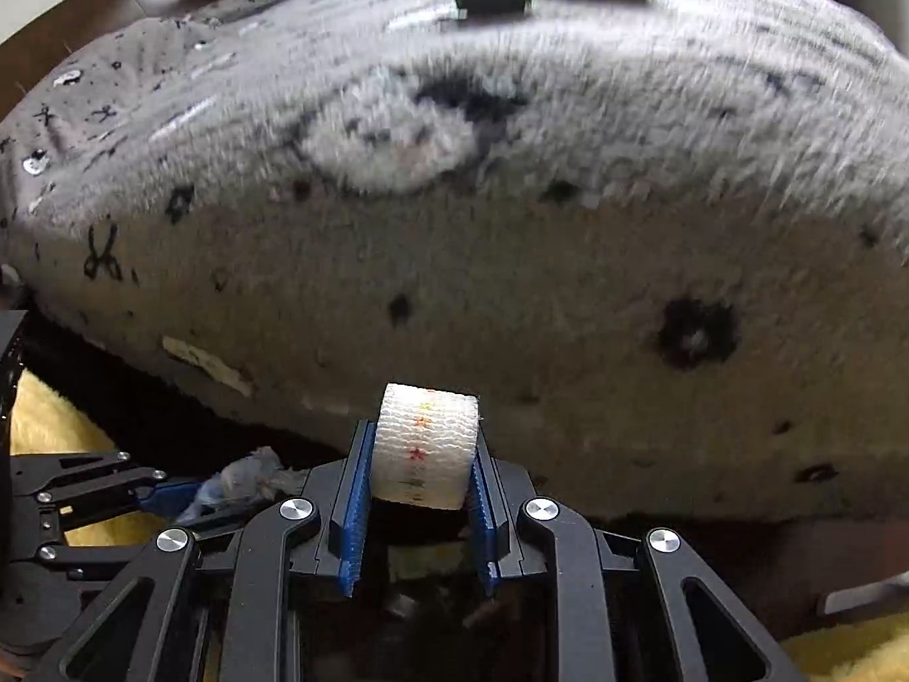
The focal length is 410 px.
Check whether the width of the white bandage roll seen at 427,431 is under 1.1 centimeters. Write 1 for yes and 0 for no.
0
